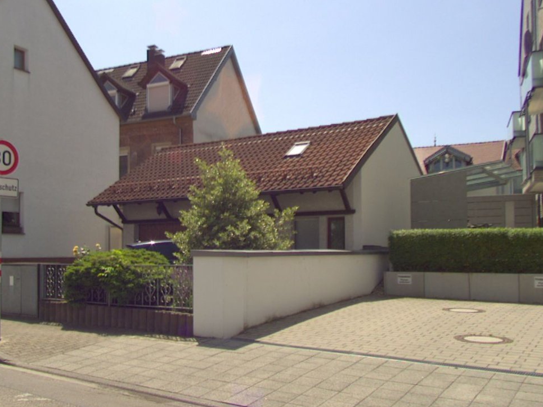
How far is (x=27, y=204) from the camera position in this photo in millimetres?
18746

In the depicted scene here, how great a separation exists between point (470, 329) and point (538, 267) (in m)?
4.93

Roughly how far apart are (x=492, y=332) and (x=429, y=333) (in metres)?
0.98

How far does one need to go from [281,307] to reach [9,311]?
5875mm

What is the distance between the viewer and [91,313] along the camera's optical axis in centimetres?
1002

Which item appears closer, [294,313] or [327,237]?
[294,313]

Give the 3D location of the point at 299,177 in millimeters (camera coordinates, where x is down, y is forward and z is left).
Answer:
(-686, 15693, -697)

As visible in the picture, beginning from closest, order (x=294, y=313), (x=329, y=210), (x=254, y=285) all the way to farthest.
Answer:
(x=254, y=285) → (x=294, y=313) → (x=329, y=210)

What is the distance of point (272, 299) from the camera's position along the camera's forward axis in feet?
33.6

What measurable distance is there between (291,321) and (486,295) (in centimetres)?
573

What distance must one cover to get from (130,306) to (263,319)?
2363 mm

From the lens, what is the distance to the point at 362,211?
51.8 feet

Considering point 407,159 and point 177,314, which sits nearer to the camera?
point 177,314

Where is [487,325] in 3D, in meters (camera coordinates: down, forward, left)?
(1.91, 9.62, -3.39)

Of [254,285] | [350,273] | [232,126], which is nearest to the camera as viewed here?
[254,285]

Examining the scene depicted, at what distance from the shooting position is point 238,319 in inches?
354

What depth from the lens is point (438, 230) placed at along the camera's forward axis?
14368 mm

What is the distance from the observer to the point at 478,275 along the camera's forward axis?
539 inches

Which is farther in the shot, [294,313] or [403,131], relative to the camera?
[403,131]

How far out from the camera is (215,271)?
345 inches

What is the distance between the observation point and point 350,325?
960 cm

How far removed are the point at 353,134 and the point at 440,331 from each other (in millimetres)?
9621

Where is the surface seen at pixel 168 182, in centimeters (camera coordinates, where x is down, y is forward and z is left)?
(-65, 1780, 331)
